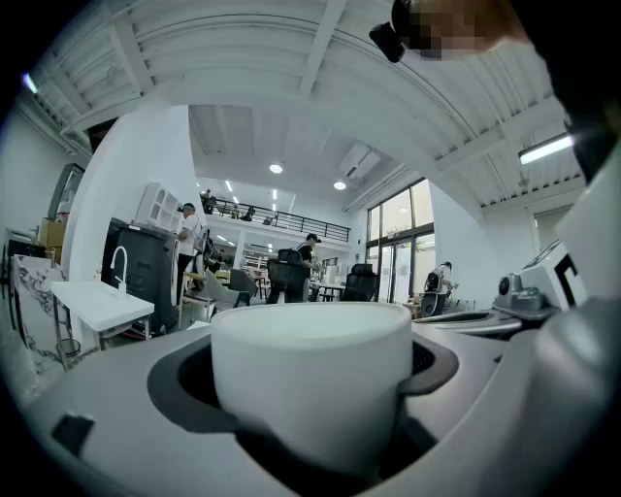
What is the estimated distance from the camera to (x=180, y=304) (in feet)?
4.186

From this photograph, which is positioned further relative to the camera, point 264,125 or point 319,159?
point 319,159

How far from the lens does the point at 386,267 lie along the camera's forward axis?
5.061m

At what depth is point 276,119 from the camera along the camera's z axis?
13.630 feet

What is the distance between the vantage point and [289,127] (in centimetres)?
437.2

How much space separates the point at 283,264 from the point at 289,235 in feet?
16.091

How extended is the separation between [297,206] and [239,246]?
3.256 meters

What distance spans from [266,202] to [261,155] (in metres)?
2.331

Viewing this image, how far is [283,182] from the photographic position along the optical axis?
21.644ft

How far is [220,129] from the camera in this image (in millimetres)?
4303

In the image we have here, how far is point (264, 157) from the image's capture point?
19.175ft

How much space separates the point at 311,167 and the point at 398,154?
17.627 ft

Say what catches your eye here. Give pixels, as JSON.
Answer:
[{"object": "cup", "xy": [311, 383]}]

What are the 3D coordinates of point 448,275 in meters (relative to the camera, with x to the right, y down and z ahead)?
(2.794, 0.512, 2.353)

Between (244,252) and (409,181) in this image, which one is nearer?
(409,181)

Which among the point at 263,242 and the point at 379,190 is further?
the point at 263,242

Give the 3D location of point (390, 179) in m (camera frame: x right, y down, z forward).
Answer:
(2.839, -2.592, 4.673)

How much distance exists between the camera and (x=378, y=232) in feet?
18.963
